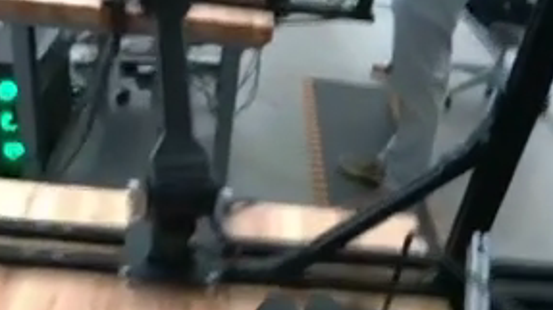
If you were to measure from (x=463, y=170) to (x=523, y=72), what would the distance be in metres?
0.129

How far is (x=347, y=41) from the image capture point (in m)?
4.189

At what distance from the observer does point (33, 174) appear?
206.4 centimetres

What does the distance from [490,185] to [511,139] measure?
6.4cm

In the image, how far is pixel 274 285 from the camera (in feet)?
2.631

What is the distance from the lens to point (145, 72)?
2876mm

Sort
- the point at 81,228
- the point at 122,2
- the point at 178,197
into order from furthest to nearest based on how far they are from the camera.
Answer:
the point at 122,2
the point at 81,228
the point at 178,197

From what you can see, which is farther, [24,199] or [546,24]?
[24,199]

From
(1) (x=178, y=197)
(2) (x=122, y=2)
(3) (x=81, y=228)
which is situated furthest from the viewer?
(2) (x=122, y=2)

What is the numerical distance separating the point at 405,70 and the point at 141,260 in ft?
5.757

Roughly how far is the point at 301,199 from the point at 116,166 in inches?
29.31

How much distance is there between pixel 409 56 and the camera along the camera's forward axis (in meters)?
2.324

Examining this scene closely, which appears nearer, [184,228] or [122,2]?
[184,228]

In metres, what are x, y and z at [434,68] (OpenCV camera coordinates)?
(0.572, -0.309, 2.338)

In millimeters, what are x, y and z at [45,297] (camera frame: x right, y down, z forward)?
(-280, 173, 733)

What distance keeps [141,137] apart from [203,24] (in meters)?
0.818

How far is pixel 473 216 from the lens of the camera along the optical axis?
2.495 ft

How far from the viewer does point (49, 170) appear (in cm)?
214.1

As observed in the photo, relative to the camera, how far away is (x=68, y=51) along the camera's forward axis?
7.806 ft

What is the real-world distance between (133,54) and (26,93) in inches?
38.10

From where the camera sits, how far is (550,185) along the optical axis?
294.2 centimetres

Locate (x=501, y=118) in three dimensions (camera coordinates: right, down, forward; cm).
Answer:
(24.3, -3.8, 69.0)
